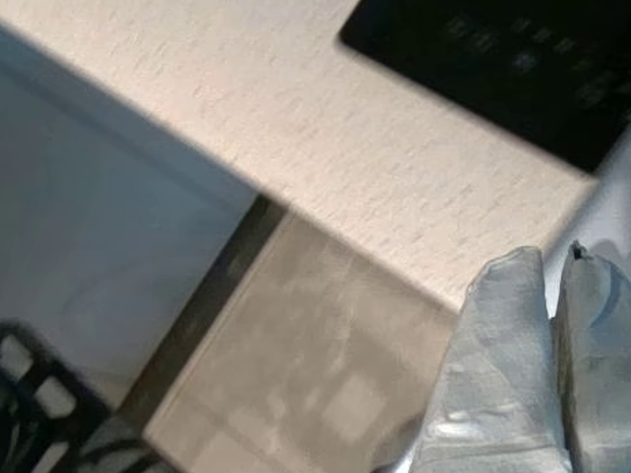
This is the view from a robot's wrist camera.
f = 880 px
pixel 152,37 minus pixel 481,52 depth (millimeters): 114
farther of pixel 258,2 and pixel 445,99: pixel 258,2
pixel 371,22 range from camera (millimeters): 561
straight-line distance pixel 152,37 to pixel 258,2 (millimeters): 79
pixel 449,130 camera distance (millimeters): 519
